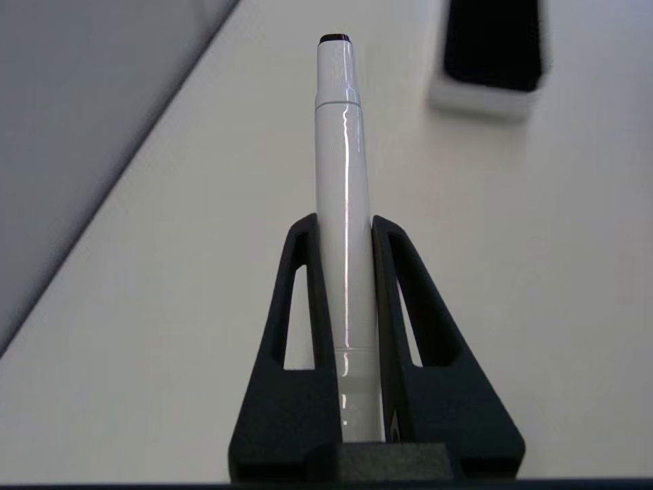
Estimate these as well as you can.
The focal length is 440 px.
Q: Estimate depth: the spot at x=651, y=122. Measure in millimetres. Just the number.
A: 250
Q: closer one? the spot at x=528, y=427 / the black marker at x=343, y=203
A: black marker at x=343, y=203
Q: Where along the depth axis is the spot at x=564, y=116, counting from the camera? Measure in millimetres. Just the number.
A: 254
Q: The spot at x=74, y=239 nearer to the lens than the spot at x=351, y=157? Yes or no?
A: no
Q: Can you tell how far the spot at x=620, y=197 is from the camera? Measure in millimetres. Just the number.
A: 225
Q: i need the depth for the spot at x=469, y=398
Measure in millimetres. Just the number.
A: 76
